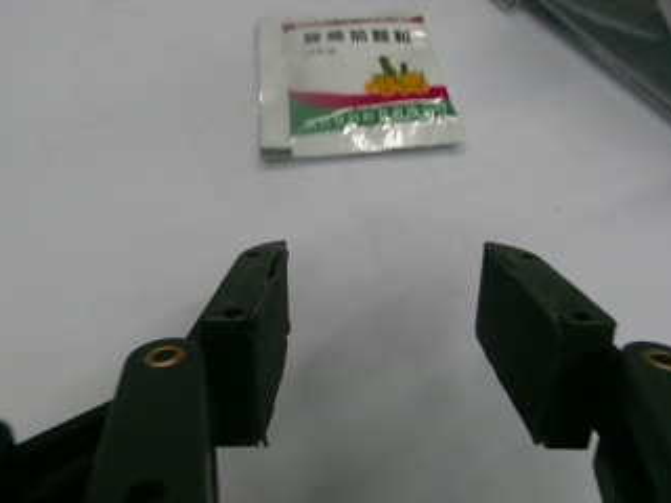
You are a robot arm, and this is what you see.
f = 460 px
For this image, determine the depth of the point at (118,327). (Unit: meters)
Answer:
0.124 meters
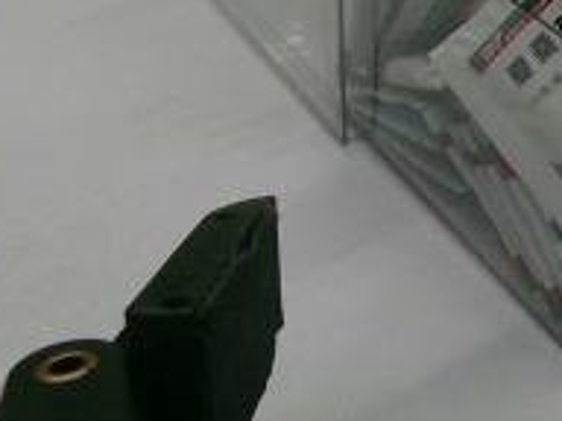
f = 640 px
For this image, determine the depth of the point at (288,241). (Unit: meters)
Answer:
0.235 meters
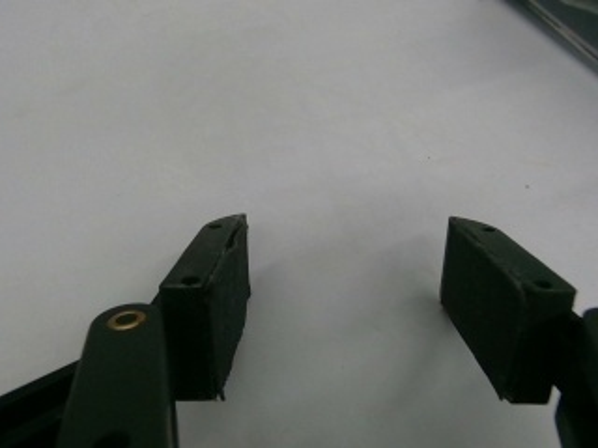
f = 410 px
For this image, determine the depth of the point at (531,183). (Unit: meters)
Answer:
0.130 meters
